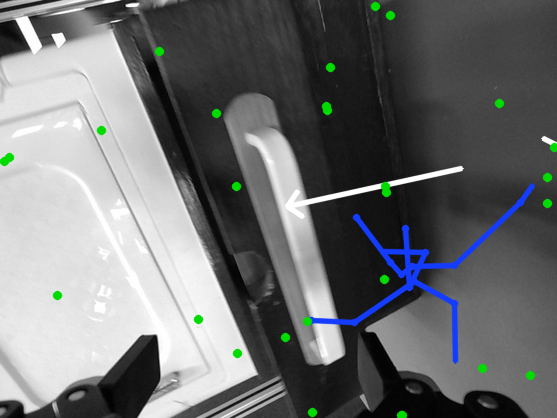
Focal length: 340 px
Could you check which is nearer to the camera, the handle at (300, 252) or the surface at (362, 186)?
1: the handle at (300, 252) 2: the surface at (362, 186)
1: the handle at (300, 252)
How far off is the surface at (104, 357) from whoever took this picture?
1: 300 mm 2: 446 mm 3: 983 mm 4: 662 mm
1: 300 mm
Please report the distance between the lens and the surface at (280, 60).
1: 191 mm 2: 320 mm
1: 191 mm
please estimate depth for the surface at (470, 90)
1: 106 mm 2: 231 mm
2: 231 mm
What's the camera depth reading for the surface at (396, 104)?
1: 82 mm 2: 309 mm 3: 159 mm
2: 309 mm
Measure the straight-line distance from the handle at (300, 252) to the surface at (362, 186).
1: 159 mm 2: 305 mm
1: 159 mm
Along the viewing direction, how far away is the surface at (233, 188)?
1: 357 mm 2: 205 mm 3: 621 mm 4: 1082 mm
2: 205 mm
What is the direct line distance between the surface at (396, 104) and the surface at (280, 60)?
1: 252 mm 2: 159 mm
2: 159 mm
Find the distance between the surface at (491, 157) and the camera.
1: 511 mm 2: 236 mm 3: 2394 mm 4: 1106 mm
2: 236 mm
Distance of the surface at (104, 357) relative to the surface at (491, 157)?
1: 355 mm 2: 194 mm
1: 355 mm
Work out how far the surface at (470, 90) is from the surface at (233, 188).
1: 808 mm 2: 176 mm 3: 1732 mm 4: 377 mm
2: 176 mm
